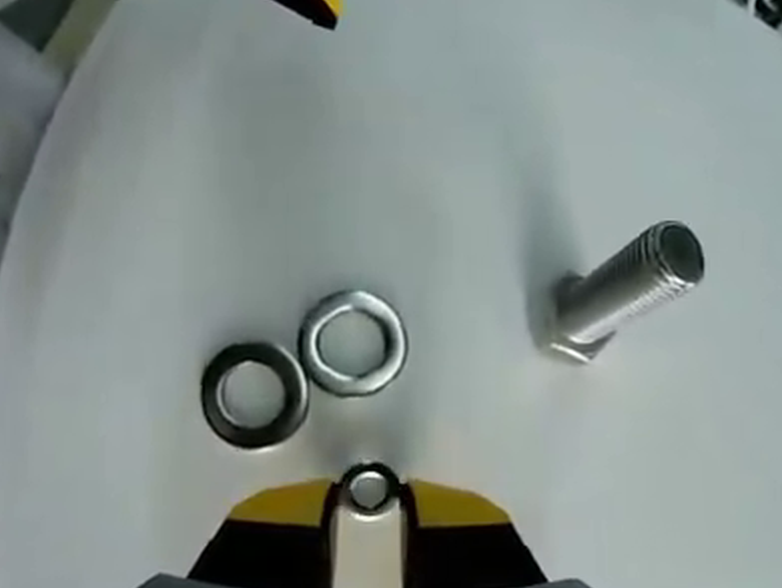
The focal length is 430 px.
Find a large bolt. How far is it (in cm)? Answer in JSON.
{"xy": [658, 267], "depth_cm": 8.0}
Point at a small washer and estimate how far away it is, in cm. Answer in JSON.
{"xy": [247, 438], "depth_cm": 12.8}
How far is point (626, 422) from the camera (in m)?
0.129
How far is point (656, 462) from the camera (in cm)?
12.4
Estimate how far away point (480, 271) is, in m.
0.147
